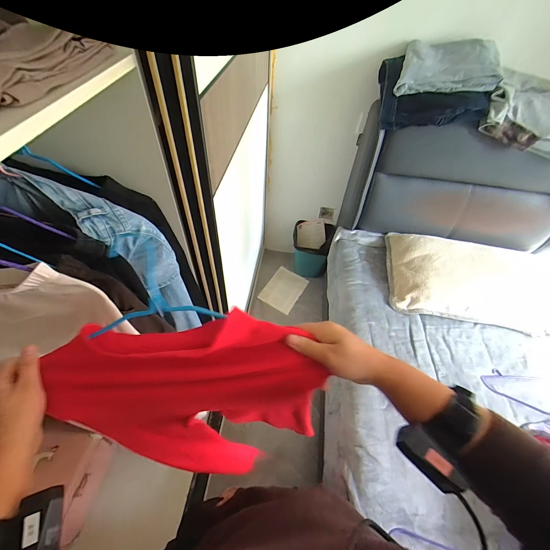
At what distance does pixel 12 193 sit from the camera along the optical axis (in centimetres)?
52.4

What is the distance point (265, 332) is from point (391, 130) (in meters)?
0.983

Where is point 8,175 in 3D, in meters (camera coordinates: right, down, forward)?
(-0.456, -0.169, 0.473)

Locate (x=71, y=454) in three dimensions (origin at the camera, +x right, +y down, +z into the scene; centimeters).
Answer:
(-65.4, 57.8, 89.1)

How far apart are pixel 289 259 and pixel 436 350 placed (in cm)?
106.7

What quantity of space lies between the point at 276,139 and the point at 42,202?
131.5cm

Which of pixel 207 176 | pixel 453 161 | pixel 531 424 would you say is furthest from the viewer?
pixel 453 161

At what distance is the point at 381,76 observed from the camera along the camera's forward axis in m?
1.025

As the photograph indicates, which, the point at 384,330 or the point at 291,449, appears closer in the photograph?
the point at 384,330

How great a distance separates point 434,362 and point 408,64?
1.040 meters

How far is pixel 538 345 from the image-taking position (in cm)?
106.9

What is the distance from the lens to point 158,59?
41.4cm

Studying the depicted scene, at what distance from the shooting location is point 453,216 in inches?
48.50

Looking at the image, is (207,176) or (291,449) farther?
(291,449)

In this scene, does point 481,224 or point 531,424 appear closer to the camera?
point 531,424

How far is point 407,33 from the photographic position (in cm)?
96.4

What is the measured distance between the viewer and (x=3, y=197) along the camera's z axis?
1.742ft

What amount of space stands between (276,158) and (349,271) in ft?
2.840

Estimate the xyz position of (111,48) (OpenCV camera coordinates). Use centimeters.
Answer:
(-23.4, -32.4, 39.7)

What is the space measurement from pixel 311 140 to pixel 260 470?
162.7 cm

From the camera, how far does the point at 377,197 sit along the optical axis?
1.219m

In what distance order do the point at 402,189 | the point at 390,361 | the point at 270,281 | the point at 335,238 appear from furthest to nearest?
the point at 270,281 > the point at 335,238 > the point at 402,189 > the point at 390,361

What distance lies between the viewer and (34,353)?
37.1 cm
